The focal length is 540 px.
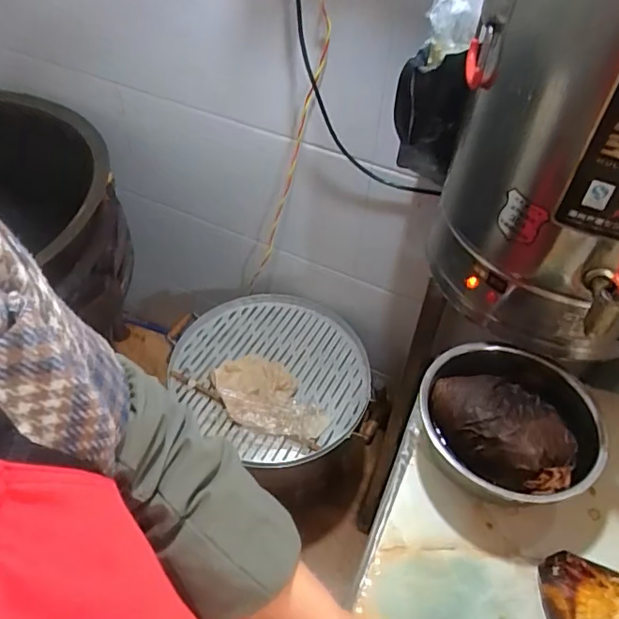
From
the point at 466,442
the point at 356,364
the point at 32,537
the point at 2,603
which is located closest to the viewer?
the point at 2,603

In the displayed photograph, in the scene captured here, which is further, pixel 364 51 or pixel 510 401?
pixel 364 51

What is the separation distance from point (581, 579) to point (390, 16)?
0.826 meters

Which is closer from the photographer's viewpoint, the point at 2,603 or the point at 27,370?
the point at 2,603

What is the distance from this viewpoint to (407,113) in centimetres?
73.5

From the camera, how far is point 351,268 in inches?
49.13

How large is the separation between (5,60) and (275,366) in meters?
1.013

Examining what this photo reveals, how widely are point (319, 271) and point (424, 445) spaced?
68.8 centimetres

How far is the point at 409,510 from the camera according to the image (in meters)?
0.623

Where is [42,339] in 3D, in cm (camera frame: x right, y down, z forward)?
(-10.6, 1.2, 21.3)

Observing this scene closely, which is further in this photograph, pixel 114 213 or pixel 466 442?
pixel 114 213

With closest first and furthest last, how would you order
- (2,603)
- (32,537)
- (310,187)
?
(2,603)
(32,537)
(310,187)

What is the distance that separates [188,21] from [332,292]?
657mm

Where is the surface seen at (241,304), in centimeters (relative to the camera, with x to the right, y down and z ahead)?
(-17.3, -1.3, 136.7)

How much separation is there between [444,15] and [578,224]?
0.357 m

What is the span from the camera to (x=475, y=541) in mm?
600

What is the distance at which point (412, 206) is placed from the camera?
1.024 meters

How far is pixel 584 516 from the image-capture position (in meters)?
0.621

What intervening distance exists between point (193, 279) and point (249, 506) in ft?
4.154

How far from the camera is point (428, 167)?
80.3cm

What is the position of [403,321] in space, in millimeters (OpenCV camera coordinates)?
(218, 27, 1245)

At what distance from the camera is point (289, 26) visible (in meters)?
0.917

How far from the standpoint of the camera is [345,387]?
122.0 cm
